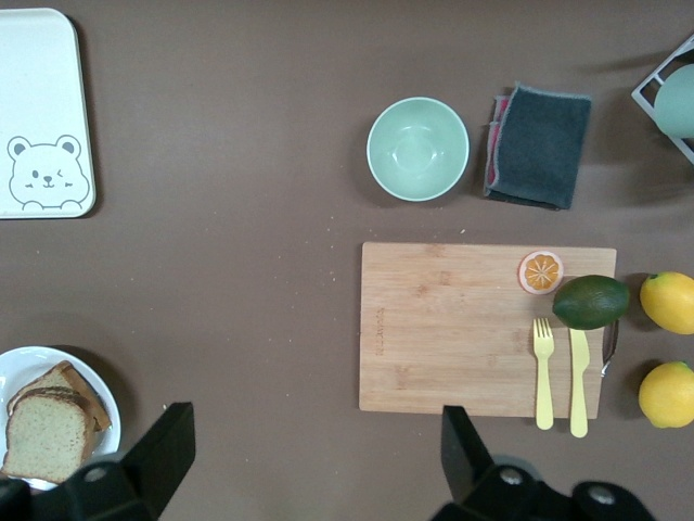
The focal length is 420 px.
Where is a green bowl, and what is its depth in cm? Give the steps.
Pixel: (418, 145)
Opposite edges: (381, 186), (454, 112)
Apparent size = sqrt((454 - 381)^2 + (186 - 112)^2) = 104 px
True size ≈ 11.9 cm
Depth = focal length * true size / apparent size = 420 * 11.9 / 104 = 48.1 cm
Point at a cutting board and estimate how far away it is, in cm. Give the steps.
Pixel: (449, 314)
Opposite edges: (485, 414), (488, 245)
Apparent size = sqrt((488 - 485)^2 + (414 - 245)^2) = 169 px
True size ≈ 23.6 cm
Depth = focal length * true size / apparent size = 420 * 23.6 / 169 = 58.7 cm
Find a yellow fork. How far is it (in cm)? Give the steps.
Pixel: (543, 341)
Opposite edges: (543, 318), (543, 429)
Apparent size = 429 - 318 = 111 px
True size ≈ 15.5 cm
Depth = focal length * true size / apparent size = 420 * 15.5 / 111 = 58.6 cm
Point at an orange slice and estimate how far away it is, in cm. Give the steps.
Pixel: (540, 271)
Opposite edges: (518, 272), (563, 272)
Apparent size = 563 - 518 = 45 px
True size ≈ 5.7 cm
Depth = focal length * true size / apparent size = 420 * 5.7 / 45 = 53.2 cm
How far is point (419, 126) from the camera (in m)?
0.521
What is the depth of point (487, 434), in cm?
59.8
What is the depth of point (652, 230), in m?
0.543
